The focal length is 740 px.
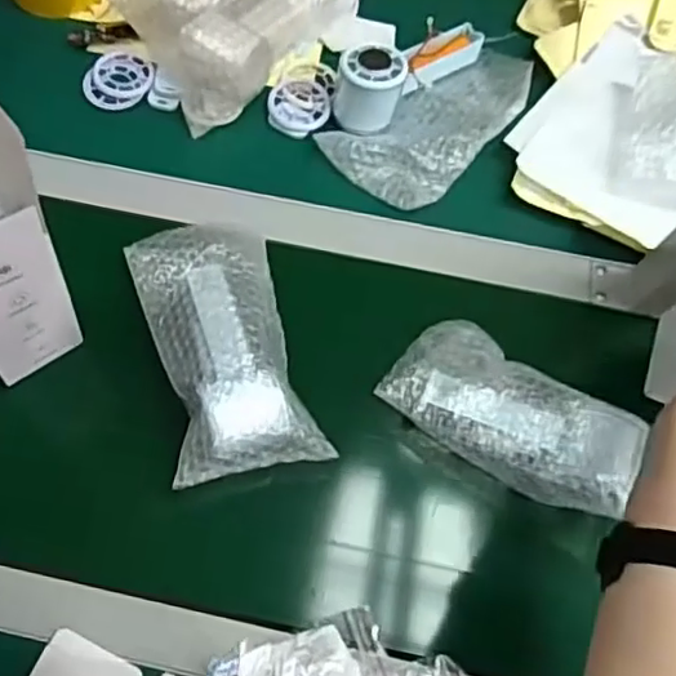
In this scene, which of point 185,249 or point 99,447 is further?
point 99,447

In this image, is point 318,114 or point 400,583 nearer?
point 318,114

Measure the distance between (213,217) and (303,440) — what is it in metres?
0.202

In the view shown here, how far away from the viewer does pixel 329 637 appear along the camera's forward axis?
0.504 m

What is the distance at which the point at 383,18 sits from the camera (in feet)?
2.443

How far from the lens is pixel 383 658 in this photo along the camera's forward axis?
50.5 cm

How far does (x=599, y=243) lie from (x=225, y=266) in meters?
0.322

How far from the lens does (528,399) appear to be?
0.556m

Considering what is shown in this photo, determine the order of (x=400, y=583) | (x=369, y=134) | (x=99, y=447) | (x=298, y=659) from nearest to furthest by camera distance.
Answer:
1. (x=298, y=659)
2. (x=369, y=134)
3. (x=99, y=447)
4. (x=400, y=583)

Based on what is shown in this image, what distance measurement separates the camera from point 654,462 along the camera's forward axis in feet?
1.495

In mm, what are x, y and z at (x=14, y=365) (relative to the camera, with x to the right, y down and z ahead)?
(-246, 21, 533)

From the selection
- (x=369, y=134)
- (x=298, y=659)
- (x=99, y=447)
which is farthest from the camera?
(x=99, y=447)

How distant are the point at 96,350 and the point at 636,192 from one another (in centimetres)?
51.0

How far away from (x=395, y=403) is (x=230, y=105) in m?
0.301

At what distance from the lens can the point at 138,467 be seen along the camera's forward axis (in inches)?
30.03

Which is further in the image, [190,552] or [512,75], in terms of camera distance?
[190,552]

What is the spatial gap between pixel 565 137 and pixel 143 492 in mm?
532

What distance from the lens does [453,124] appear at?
0.677m

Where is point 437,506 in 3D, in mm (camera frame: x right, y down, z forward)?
(155, 274, 1231)

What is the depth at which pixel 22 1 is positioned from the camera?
0.695 meters

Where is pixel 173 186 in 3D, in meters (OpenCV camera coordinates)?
(-0.133, -0.121, 0.585)

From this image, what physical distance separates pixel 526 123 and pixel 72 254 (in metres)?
0.426

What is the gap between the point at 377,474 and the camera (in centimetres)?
126.0
